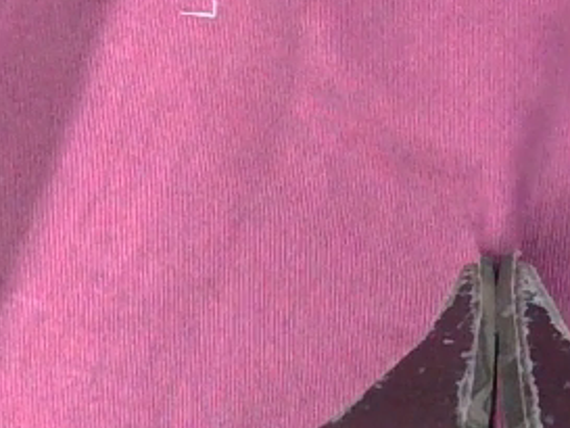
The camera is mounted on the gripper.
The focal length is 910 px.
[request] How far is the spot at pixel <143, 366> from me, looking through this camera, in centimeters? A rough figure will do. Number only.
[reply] 16
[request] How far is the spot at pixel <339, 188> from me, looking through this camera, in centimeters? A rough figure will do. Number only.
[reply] 15
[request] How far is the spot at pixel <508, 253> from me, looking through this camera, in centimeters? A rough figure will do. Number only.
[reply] 15
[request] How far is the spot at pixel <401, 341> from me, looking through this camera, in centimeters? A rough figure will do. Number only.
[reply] 15
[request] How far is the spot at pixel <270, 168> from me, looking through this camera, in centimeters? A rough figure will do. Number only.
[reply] 15
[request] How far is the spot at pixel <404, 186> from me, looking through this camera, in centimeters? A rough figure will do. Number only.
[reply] 15
